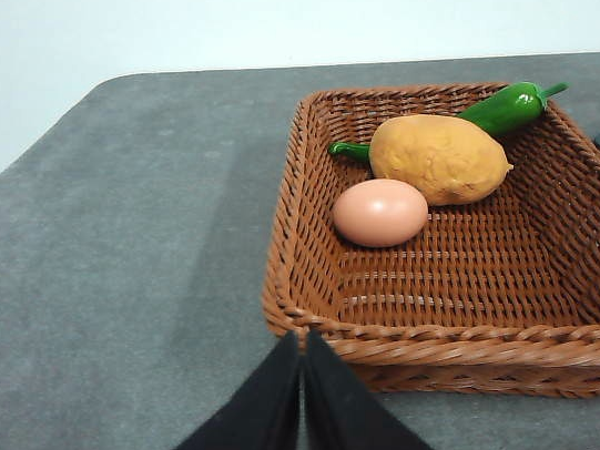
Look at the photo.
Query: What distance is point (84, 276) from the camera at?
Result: 33.5 cm, roughly.
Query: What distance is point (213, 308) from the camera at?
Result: 30.3 cm, roughly.
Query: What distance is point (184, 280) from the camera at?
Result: 32.7 cm, roughly.
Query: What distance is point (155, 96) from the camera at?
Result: 63.6 cm, roughly.
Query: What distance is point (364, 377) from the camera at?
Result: 22.7 cm, roughly.
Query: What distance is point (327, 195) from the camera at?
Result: 35.0 cm, roughly.
